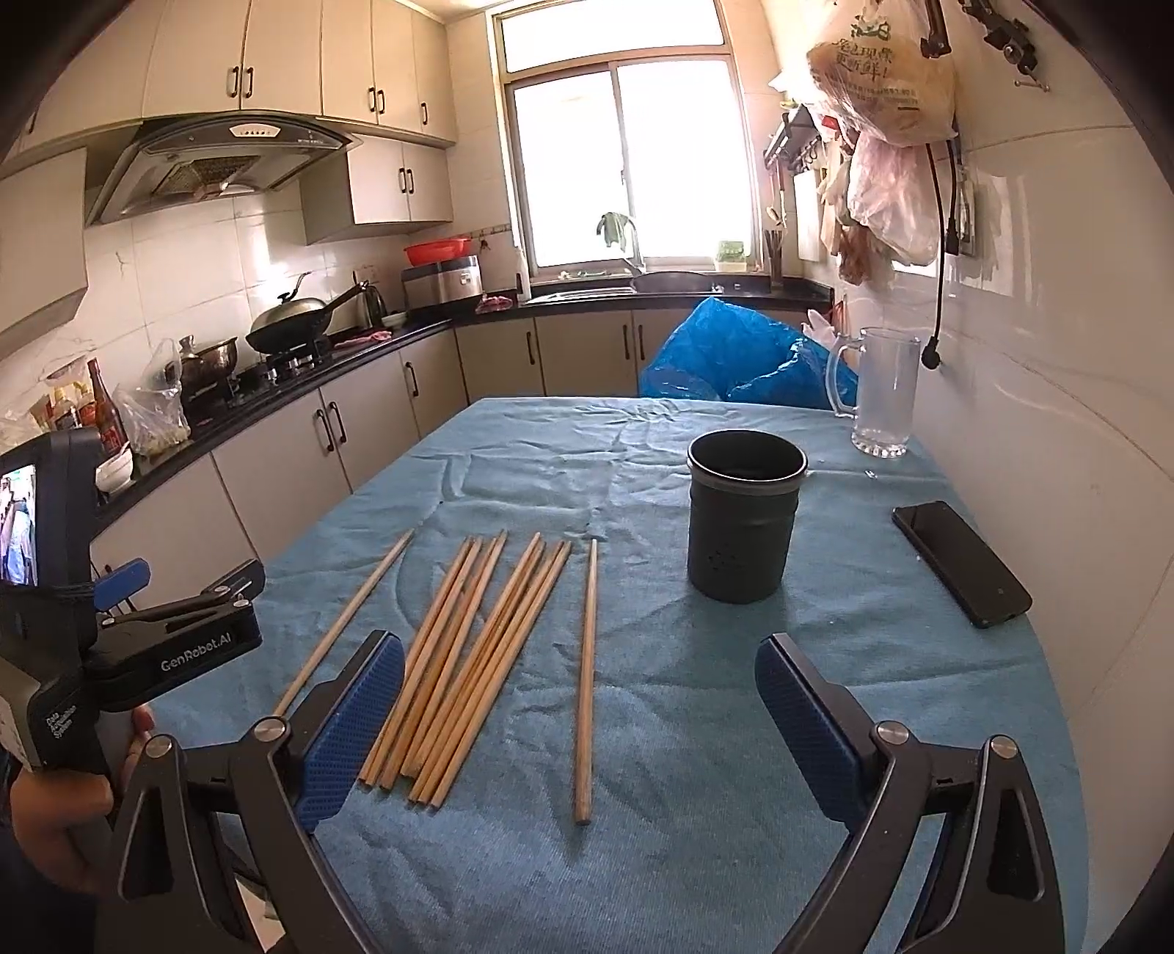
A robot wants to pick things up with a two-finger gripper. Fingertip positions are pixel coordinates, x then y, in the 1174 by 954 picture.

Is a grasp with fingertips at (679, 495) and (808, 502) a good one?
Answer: Yes

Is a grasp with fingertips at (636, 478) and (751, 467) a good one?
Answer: No

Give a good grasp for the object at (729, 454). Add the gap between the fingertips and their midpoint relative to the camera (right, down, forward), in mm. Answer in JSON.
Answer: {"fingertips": [[681, 484], [806, 498]], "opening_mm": 90, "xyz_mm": [114, -12, 296]}

